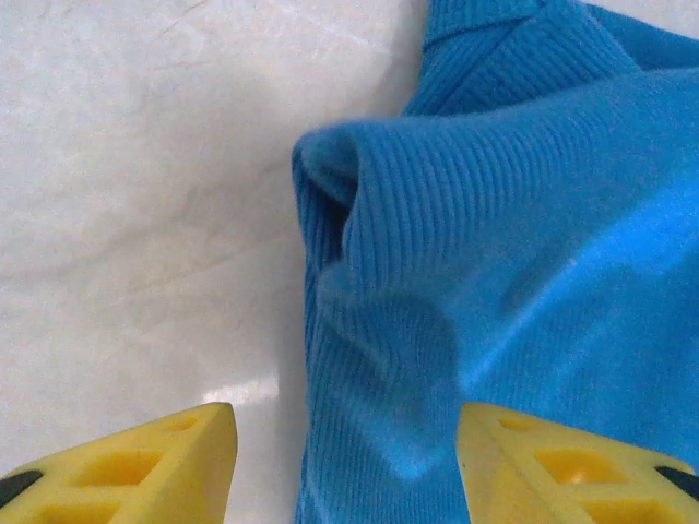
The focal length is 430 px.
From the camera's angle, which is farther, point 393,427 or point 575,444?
point 393,427

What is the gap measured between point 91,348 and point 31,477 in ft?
0.17

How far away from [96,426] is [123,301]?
0.04 m

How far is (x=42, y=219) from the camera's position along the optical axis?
0.10 m

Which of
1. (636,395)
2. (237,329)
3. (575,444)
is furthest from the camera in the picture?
(636,395)

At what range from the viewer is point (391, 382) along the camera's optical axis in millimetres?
106

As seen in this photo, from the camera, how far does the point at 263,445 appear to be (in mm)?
132

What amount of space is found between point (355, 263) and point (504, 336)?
5.1cm

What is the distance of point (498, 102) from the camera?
0.356 ft

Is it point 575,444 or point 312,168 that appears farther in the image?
point 312,168

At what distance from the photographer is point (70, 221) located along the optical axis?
98mm

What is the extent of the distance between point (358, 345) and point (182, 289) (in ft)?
0.16

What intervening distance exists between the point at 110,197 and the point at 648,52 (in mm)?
149

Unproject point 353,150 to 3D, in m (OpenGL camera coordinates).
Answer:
(0.002, 0.023, -0.089)

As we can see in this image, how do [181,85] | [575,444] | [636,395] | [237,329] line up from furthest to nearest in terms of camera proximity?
[636,395]
[237,329]
[181,85]
[575,444]

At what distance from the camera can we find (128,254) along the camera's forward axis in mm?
104

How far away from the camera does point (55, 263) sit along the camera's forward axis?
3.95 inches

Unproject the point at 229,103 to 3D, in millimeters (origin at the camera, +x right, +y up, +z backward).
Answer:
(-27, 38, -100)

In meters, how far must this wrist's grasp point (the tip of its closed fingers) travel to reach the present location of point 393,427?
0.02

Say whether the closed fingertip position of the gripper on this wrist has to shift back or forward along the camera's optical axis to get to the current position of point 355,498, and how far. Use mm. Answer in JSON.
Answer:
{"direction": "forward", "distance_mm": 23}

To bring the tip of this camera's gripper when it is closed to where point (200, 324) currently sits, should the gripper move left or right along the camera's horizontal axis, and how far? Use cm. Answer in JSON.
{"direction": "left", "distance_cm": 3.9}

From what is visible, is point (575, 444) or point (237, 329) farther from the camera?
point (237, 329)

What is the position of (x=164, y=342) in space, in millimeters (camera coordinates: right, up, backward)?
(-47, -21, -113)

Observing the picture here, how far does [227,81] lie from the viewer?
0.10 m

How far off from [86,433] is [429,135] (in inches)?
4.60

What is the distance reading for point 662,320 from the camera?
143 millimetres

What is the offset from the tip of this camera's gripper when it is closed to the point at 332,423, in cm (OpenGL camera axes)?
(-0.3, -0.5, -1.5)
